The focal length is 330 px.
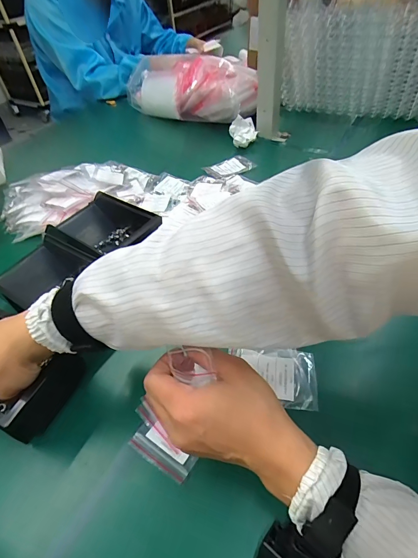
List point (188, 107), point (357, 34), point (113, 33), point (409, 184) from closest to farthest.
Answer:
point (409, 184), point (357, 34), point (188, 107), point (113, 33)

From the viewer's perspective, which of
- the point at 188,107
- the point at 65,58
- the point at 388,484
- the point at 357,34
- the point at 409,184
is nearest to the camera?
the point at 409,184

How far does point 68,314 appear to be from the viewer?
269 mm

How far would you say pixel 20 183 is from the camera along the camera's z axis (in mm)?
700

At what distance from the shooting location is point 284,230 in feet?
0.710

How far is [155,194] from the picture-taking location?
63.5 cm

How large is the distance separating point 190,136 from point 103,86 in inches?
14.35

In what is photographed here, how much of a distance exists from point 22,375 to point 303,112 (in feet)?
2.679

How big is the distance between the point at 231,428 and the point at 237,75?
77.5 centimetres

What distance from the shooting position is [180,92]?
814 millimetres

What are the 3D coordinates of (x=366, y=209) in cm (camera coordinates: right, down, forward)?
(8.8, -3.9, 18.2)

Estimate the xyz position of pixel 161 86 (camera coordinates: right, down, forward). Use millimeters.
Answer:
(-123, -497, 841)

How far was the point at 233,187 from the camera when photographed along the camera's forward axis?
620mm

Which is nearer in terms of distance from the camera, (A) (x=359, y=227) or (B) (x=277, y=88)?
(A) (x=359, y=227)

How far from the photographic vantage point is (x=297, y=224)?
0.719 ft

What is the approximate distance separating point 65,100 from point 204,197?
0.894 meters

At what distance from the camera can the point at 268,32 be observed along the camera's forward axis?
62.8 cm

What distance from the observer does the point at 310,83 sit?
2.369 ft

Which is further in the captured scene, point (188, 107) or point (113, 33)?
point (113, 33)

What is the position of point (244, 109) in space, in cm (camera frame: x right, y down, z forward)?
(8.0, -38.7, 74.4)

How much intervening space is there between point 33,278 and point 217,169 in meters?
0.407

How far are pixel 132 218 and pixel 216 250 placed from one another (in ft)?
1.243

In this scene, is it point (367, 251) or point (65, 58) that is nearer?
point (367, 251)
